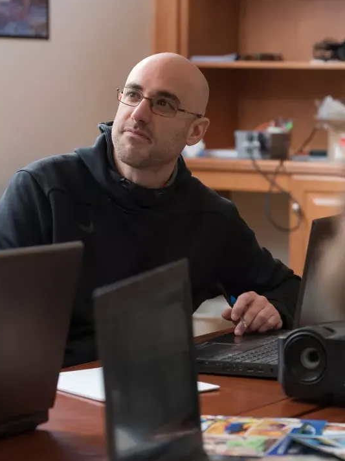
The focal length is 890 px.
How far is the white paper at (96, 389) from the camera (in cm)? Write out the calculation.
Edge pixels: (60, 373), (202, 392)
Real size ≈ 24.9 cm
Size in pixels = √((202 − 60)² + (392 − 373)²) = 143 px
Depth = focal length × real size ÷ size in pixels = 890 × 24.9 ÷ 143 = 155.0 cm
